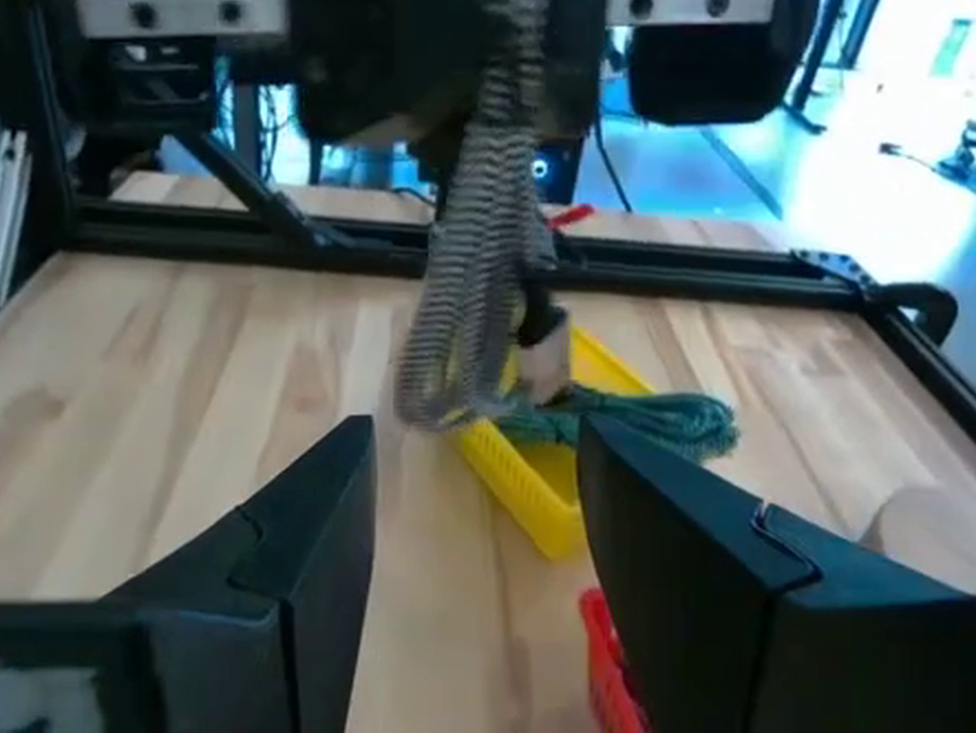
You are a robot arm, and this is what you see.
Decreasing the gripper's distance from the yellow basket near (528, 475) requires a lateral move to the right.
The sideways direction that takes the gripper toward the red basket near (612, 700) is right.
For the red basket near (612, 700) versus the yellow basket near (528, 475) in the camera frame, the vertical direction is down.
